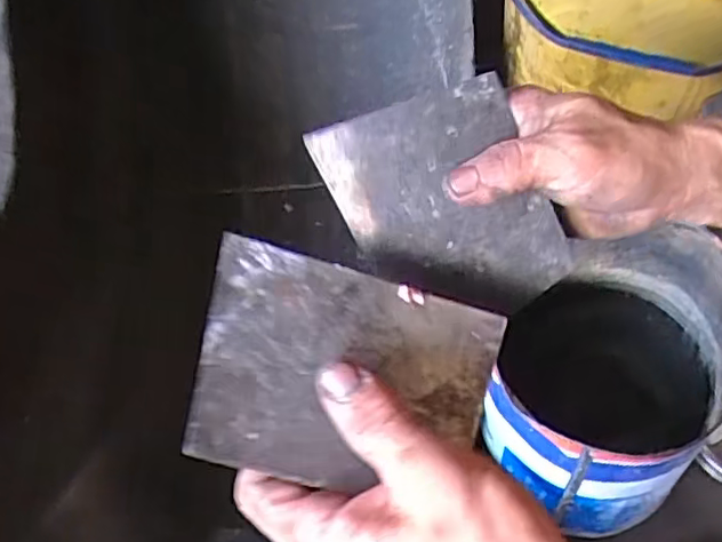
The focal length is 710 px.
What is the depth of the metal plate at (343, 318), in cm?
27.5
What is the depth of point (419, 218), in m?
0.317
